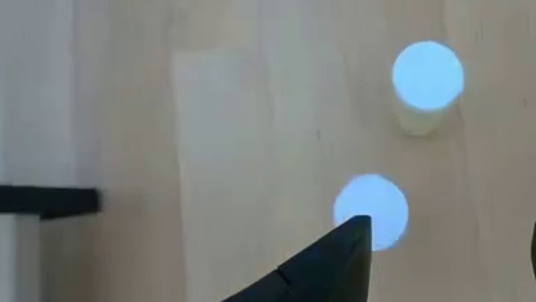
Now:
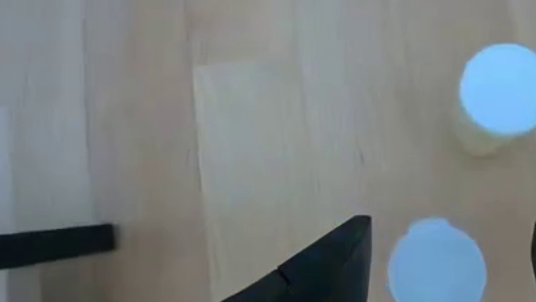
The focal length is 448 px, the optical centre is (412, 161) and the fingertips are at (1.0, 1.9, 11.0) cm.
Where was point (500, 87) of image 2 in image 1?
[421, 74]
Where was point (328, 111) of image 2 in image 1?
[288, 95]
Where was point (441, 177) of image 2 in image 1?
[383, 152]
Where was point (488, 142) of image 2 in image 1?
[421, 123]
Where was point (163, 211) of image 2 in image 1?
[142, 179]
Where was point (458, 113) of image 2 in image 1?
[393, 98]
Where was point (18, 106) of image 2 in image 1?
[10, 86]
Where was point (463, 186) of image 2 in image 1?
[401, 160]
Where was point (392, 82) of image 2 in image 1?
[339, 71]
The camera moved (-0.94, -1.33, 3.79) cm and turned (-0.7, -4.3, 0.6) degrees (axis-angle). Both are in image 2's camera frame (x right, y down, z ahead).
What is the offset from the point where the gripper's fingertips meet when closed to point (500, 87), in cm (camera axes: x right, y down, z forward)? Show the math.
In image 1: (421, 74)
Lens distortion: small
Corrected for the turn = (421, 74) rotated by (0.7, 4.3, -0.6) degrees = (454, 68)
Disparity in x = 454 - 500 = -46 px
Pixels from centre = 454 - 412 = 42 px
Depth = (focal length * move right - pixels from centre * move ahead) / disparity = (448 * (-0.94) - 42 * 3.79) / (-46) = (-421.12 - 159.18) / (-46) = -580.3 / (-46) = 12.6 cm
Right of the camera = (x - centre x) * depth / focal length = (500 - 412) * 12.6 / 448 = 2.5 cm
Down from the camera = (y - centre y) * depth / focal length = (87 - 161) * 12.6 / 448 = -2.1 cm
Offset = (right, down, depth) - fingertips = (2.5, -2.1, 12.6) - (1.0, 1.9, 11.0) = (1.5, -4.0, 1.6) cm
Would the fingertips close on that exact spot? no
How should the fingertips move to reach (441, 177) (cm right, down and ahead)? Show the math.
In image 1: (383, 152)
Lens distortion: small
Corrected for the turn = (383, 152) rotated by (0.7, 4.3, -0.6) degrees = (417, 147)
Disparity in y = 147 - 177 = -30 px
Pixels from centre = 147 - 161 = -14 px
Depth = (focal length * move down - pixels from centre * move ahead) / disparity = (448 * (-1.33) - (-14) * 3.79) / (-30) = (-595.84 - (-53.06)) / (-30) = -542.78 / (-30) = 18.1 cm
Right of the camera = (x - centre x) * depth / focal length = (441 - 412) * 18.1 / 448 = 1.2 cm
Down from the camera = (y - centre y) * depth / focal length = (177 - 161) * 18.1 / 448 = 0.6 cm
Offset = (right, down, depth) - fingertips = (1.2, 0.6, 18.1) - (1.0, 1.9, 11.0) = (0.2, -1.3, 7.1) cm
Would the fingertips close on that exact spot? no
